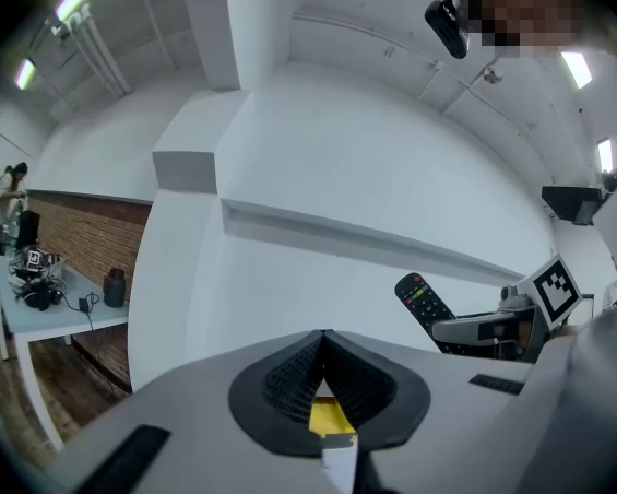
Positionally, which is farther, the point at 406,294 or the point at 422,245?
the point at 422,245

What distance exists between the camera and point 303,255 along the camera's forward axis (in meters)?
0.926

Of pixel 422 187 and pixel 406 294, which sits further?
pixel 422 187

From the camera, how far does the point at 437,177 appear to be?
95.7 cm

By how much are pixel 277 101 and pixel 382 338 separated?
68.69 inches

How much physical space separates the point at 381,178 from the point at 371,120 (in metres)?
0.537

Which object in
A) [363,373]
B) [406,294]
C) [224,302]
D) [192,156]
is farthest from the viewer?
[224,302]

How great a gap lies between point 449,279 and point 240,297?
1.436m

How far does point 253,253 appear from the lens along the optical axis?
2.976ft

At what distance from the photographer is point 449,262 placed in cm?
100.2

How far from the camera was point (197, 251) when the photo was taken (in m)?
0.702

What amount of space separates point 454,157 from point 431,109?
0.675m

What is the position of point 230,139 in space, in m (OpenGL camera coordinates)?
(-0.406, 0.550, -0.728)

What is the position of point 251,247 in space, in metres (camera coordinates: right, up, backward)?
(-0.320, -0.003, -0.911)

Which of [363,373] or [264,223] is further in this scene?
[264,223]

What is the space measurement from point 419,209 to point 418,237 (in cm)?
19.2

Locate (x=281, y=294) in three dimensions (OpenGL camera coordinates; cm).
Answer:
(-15.1, -25.9, -87.9)

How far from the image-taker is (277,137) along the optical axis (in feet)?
2.895

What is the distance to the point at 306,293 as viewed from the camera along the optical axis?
0.891 m

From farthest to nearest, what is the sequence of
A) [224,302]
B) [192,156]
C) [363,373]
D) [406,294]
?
[224,302], [192,156], [406,294], [363,373]

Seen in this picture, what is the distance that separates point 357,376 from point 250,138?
1.138 m

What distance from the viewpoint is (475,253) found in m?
0.876

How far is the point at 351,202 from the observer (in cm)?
83.8
